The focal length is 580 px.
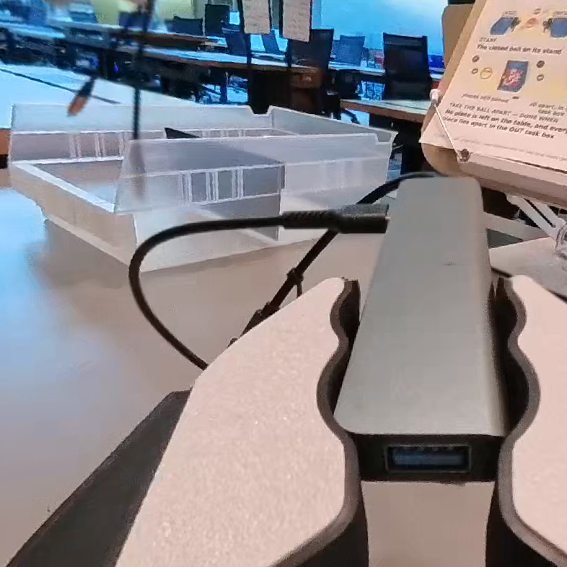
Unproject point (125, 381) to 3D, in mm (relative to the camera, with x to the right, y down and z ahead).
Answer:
(-78, 55, 341)

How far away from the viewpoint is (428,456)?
0.276 feet

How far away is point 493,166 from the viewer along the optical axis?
1.423 ft

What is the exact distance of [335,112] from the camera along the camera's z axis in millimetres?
4475

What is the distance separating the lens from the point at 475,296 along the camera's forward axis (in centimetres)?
11.6

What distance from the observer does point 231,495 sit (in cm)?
7.8

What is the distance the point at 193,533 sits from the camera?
0.074m

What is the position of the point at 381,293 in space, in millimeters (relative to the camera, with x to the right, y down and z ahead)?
(22, 3, 122)

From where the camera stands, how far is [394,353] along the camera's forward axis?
0.102 m

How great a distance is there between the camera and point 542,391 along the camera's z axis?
0.278 ft

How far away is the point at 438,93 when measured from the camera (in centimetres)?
51.5
